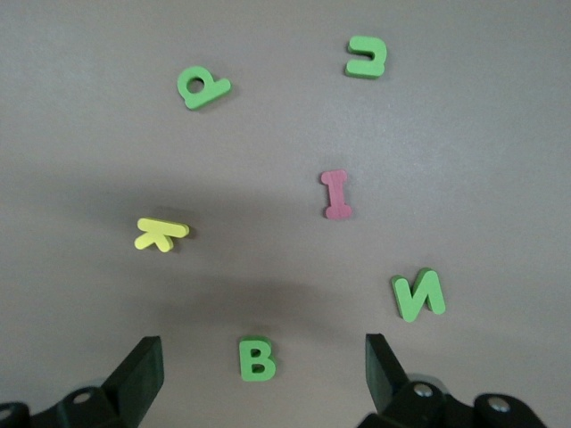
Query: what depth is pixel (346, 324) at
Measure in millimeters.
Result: It's about 244 mm away.
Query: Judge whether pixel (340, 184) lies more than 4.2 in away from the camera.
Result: yes
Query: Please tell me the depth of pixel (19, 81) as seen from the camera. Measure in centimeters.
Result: Roughly 23.4 cm from the viewpoint.
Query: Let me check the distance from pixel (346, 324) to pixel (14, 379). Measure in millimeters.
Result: Roughly 251 mm in a straight line.
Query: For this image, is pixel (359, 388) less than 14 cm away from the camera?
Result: no
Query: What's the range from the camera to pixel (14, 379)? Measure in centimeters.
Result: Pixel (14, 379) sits about 25.7 cm away.
